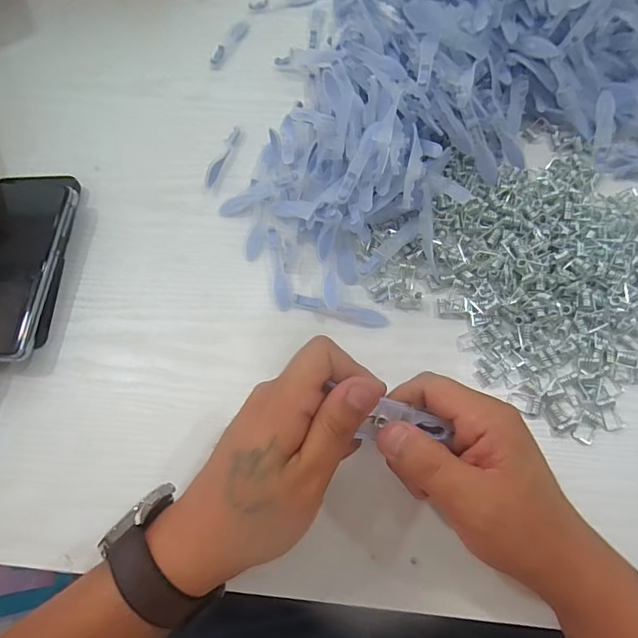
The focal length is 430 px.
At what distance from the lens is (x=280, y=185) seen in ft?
1.254

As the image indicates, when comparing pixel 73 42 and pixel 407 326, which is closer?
pixel 407 326

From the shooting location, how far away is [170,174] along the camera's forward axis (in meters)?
0.417

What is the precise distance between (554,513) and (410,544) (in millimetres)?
98

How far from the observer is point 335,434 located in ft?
0.739

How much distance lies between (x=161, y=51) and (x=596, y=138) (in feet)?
1.481

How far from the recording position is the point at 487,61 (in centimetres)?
37.2

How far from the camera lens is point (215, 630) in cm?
38.1

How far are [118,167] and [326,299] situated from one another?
254 mm

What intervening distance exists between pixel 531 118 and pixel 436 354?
26.0 centimetres

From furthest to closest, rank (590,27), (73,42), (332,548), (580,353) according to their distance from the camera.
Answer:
(73,42)
(590,27)
(580,353)
(332,548)

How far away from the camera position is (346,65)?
1.308ft

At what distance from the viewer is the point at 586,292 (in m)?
0.337

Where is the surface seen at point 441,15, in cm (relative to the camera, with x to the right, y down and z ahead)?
(10.5, -26.2, 37.4)

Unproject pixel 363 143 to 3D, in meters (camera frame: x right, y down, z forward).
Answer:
(0.036, -0.143, 0.353)

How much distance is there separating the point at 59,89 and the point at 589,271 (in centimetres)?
54.4

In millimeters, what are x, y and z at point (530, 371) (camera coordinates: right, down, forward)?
(157, 39, 322)

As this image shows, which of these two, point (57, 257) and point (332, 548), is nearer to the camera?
point (332, 548)

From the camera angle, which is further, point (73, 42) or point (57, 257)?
point (73, 42)

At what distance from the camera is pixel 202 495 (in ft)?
0.763

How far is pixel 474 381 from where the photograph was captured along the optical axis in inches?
12.78

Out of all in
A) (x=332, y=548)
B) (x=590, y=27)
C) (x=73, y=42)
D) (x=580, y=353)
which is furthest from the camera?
(x=73, y=42)

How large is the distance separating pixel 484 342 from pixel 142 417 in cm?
26.6
